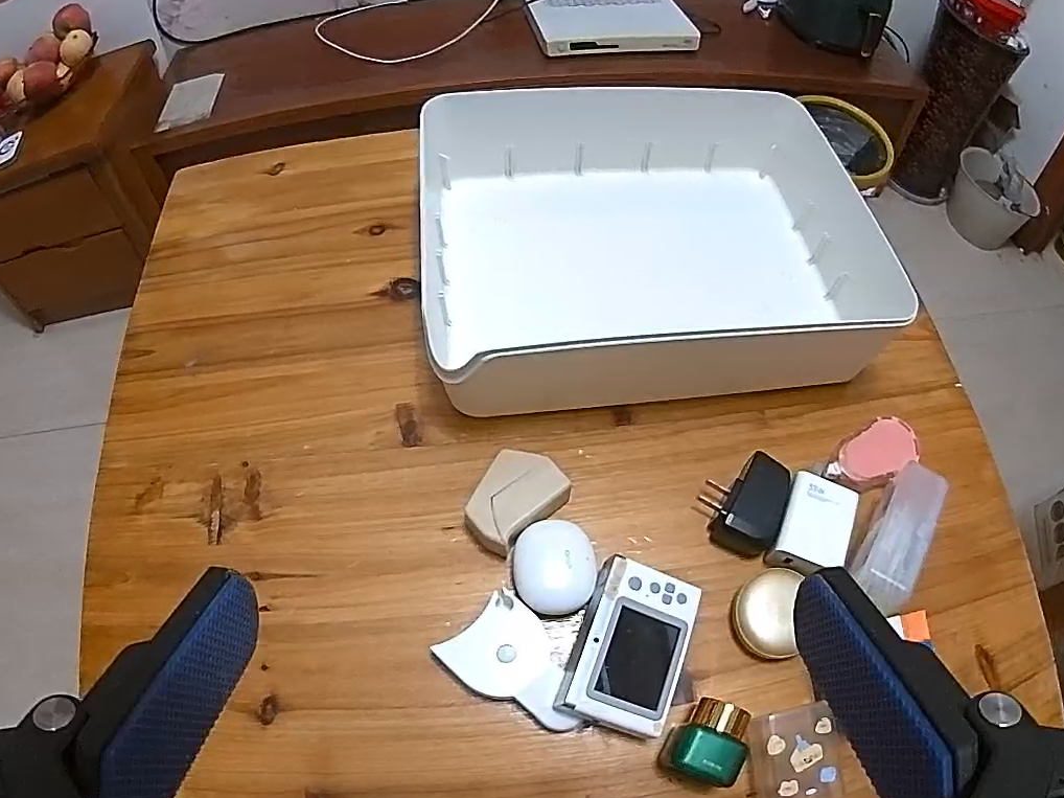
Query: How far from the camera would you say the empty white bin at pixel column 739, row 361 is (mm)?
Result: 360 mm
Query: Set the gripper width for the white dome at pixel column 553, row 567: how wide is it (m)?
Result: 0.048 m
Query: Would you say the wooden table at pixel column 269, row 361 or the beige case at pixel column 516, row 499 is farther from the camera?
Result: the wooden table
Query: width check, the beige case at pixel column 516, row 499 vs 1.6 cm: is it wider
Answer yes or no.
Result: yes
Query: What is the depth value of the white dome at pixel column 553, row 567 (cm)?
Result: 33.3 cm
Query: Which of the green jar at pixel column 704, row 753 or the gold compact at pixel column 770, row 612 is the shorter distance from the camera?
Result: the green jar
